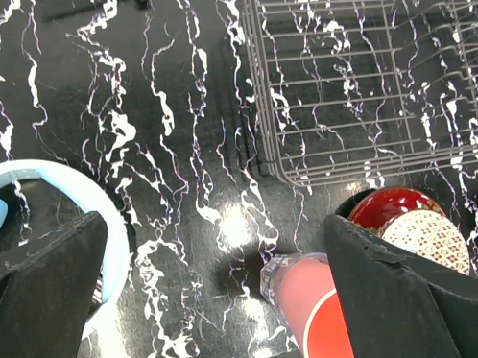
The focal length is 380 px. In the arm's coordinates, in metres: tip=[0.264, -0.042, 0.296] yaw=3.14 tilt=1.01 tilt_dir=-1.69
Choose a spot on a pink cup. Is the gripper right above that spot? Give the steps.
Pink cup: pixel (303, 295)
Spot straight below the gripper: (175, 219)
Error right in the picture ≈ 0.095 m
Error up in the picture ≈ -0.061 m
Picture right, in the arm's axes = (cos(yaw), sin(yaw)) = (cos(3.14), sin(3.14)) = (-1.000, 0.002)
Picture up, in the arm's axes = (-sin(yaw), cos(yaw)) = (-0.002, -1.000)
Move = error right · picture right + error up · picture up = 0.095 · (-1.000, 0.002) + (-0.061) · (-0.002, -1.000) = (-0.095, 0.061) m
New position = tip + move = (0.264, -0.042) + (-0.095, 0.061) = (0.169, 0.019) m
Length of the move = √((-0.095)² + 0.061²) = 0.113 m
Lined up (within 0.02 m)? 0.113 ≥ 0.02, so no
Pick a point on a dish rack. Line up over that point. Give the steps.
Dish rack: pixel (378, 55)
Spot straight below the gripper: (175, 219)
Error right in the picture ≈ 0.267 m
Error up in the picture ≈ 0.220 m
Picture right, in the arm's axes = (cos(yaw), sin(yaw)) = (cos(3.14), sin(3.14)) = (-1.000, 0.002)
Picture up, in the arm's axes = (-sin(yaw), cos(yaw)) = (-0.002, -1.000)
Move = error right · picture right + error up · picture up = 0.267 · (-1.000, 0.002) + 0.220 · (-0.002, -1.000) = (-0.267, -0.219) m
New position = tip + move = (0.264, -0.042) + (-0.267, -0.219) = (-0.003, -0.261) m
Length of the move = √((-0.267)² + (-0.219)²) = 0.345 m
Lined up already (within 0.02 m)? 0.345 ≥ 0.02, so no
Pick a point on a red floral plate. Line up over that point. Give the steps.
Red floral plate: pixel (385, 203)
Spot straight below the gripper: (175, 219)
Error right in the picture ≈ 0.249 m
Error up in the picture ≈ 0.019 m
Picture right, in the arm's axes = (cos(yaw), sin(yaw)) = (cos(3.14), sin(3.14)) = (-1.000, 0.002)
Picture up, in the arm's axes = (-sin(yaw), cos(yaw)) = (-0.002, -1.000)
Move = error right · picture right + error up · picture up = 0.249 · (-1.000, 0.002) + 0.019 · (-0.002, -1.000) = (-0.249, -0.019) m
New position = tip + move = (0.264, -0.042) + (-0.249, -0.019) = (0.015, -0.061) m
Length of the move = √((-0.249)² + (-0.019)²) = 0.250 m
Lined up already (within 0.02 m)? 0.250 ≥ 0.02, so no
